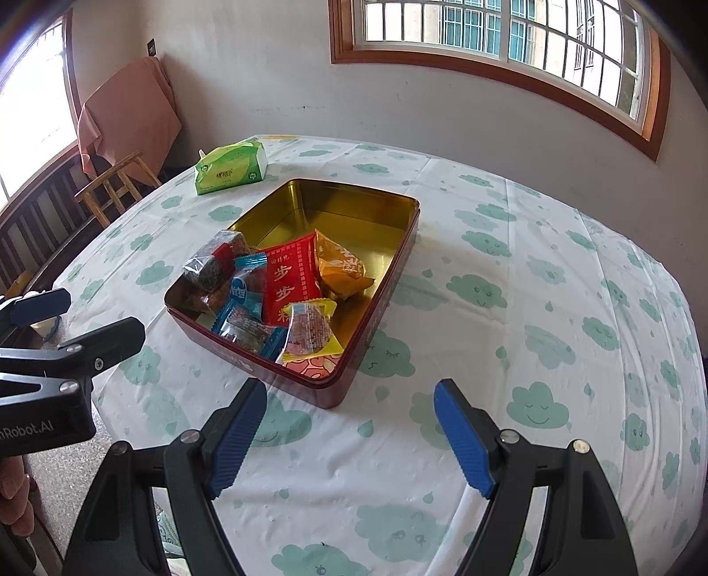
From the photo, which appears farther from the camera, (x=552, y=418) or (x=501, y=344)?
(x=501, y=344)

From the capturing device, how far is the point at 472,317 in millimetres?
242

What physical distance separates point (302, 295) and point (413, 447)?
5.71 inches

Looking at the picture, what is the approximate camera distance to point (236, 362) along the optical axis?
0.200 m

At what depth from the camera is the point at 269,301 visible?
0.222 metres

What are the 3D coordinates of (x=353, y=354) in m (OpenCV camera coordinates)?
(0.003, 0.031, 0.178)

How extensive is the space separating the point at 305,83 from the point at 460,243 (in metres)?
1.337

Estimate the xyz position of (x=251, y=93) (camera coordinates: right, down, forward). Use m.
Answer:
(-0.586, -1.284, 1.188)

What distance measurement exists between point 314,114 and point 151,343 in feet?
4.574

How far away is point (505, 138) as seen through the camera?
2.688 ft

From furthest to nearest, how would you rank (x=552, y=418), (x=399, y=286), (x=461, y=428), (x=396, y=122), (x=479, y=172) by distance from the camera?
1. (x=396, y=122)
2. (x=479, y=172)
3. (x=399, y=286)
4. (x=552, y=418)
5. (x=461, y=428)

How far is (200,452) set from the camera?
0.066 meters

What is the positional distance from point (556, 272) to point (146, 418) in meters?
0.490

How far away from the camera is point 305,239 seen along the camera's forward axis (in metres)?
0.238

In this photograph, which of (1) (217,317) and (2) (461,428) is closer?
(2) (461,428)

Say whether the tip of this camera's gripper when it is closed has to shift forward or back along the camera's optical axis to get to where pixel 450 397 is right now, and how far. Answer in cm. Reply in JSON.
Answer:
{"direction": "back", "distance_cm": 3.0}

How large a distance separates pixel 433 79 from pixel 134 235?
1.174 metres

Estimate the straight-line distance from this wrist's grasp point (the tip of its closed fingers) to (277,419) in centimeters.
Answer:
9.4

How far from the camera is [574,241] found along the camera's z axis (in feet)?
1.071

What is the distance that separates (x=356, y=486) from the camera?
156 millimetres

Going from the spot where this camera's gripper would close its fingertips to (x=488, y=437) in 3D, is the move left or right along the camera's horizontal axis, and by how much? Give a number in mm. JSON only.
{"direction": "right", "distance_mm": 44}

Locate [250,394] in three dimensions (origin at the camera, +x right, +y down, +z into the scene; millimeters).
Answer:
(-39, 35, 100)

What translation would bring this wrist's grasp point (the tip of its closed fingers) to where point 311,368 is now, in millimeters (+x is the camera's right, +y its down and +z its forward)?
(-25, 3, 41)

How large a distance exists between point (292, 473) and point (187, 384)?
0.401ft

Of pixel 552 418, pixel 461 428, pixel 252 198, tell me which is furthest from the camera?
pixel 252 198

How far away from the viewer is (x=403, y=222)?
0.312 m

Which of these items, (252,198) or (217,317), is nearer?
(217,317)
